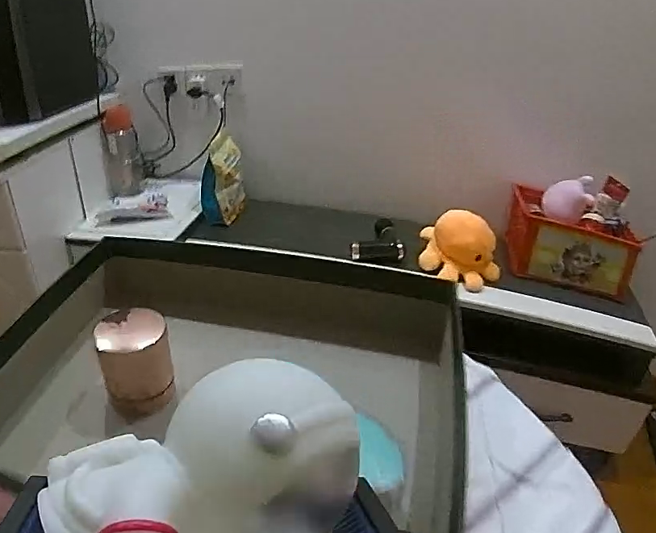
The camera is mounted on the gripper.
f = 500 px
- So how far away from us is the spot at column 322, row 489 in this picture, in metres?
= 0.087
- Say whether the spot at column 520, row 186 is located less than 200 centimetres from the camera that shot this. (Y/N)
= Y.
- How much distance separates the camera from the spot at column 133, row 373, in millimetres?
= 268
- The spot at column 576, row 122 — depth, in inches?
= 45.0
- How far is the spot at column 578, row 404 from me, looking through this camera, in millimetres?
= 1045
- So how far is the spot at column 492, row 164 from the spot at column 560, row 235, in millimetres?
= 270
